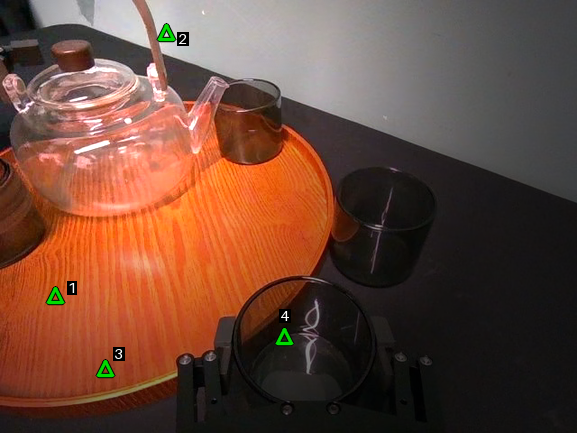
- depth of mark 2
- 57.7 cm
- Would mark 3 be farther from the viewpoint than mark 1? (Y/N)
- N
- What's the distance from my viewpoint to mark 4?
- 20.4 cm
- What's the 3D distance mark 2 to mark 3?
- 55.2 cm
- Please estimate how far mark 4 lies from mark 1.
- 16.5 cm
